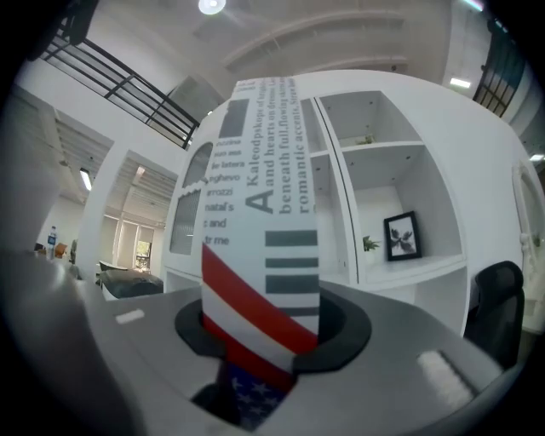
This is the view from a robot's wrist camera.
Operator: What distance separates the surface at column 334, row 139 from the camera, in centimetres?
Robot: 30.5
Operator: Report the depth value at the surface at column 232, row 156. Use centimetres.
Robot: 6.8
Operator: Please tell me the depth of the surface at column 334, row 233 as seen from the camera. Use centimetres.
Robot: 45.4
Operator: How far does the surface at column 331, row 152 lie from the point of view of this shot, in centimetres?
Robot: 29.8
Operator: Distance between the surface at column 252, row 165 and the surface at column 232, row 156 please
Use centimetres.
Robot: 1.5
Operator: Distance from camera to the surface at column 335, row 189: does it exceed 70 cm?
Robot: No
